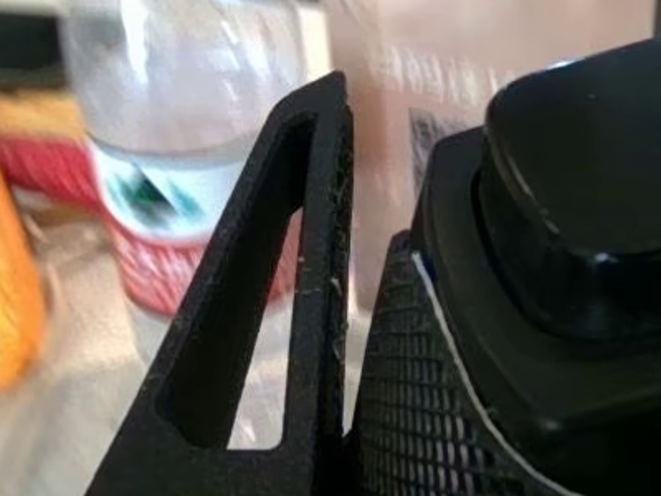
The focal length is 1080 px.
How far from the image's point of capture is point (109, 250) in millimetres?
439

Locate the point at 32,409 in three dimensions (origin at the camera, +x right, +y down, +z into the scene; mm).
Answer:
(-101, 54, 377)

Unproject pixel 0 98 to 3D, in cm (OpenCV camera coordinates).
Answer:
(-16.6, -7.6, 54.8)

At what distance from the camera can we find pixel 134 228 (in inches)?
11.78

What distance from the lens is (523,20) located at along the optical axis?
279mm

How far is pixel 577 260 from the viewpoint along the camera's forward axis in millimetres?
72

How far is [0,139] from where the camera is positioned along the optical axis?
1.515 ft

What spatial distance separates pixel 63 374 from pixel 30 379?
0.01m

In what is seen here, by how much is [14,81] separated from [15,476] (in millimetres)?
268

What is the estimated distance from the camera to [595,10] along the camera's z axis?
0.27 meters

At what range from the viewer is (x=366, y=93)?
0.33 metres

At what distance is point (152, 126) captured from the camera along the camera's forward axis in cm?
27.8

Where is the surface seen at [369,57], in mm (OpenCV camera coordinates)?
(12, -57, 318)

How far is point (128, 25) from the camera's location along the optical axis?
0.27 meters
